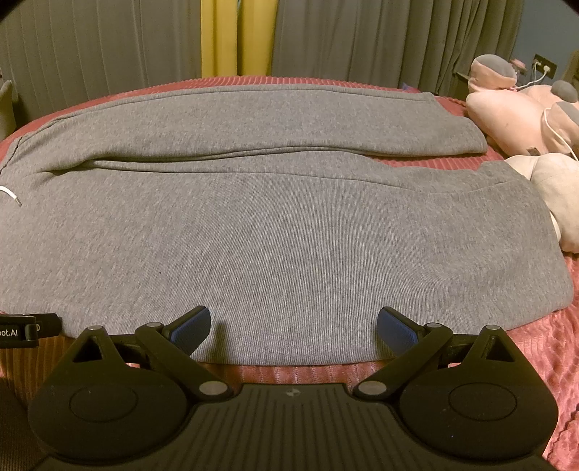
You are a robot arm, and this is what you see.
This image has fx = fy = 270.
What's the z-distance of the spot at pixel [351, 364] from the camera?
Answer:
15.7 cm
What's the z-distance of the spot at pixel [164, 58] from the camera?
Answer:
94.4 cm
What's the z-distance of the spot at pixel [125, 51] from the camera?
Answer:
85.8 cm
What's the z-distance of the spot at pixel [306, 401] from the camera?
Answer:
5.3 cm
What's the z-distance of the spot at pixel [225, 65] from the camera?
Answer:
102.5 cm
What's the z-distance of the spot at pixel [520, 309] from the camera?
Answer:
16.9 cm
